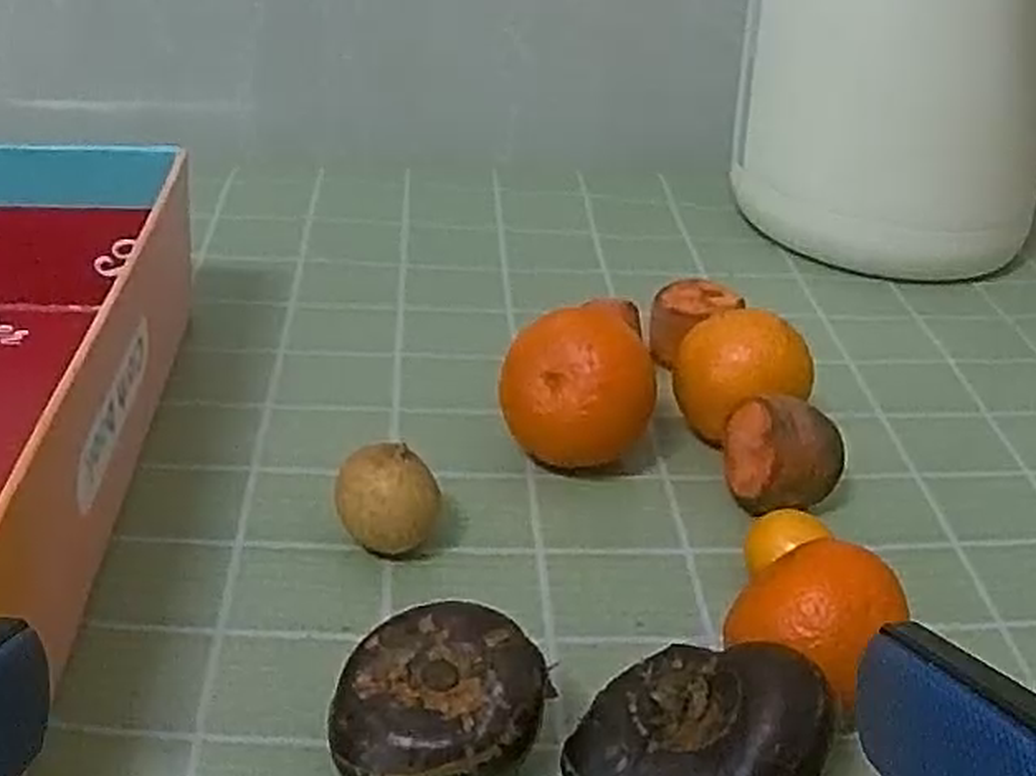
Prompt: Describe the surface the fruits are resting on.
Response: Green surface with a pale grid pattern

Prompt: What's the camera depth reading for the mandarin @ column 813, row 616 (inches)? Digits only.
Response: 9.0

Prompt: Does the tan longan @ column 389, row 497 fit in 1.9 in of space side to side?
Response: Yes.

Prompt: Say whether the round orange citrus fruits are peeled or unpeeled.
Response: The orange citrus fruits are unpeeled.

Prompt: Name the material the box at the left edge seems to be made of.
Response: Cardboard

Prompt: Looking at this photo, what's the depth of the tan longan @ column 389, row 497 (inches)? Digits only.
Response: 11.2

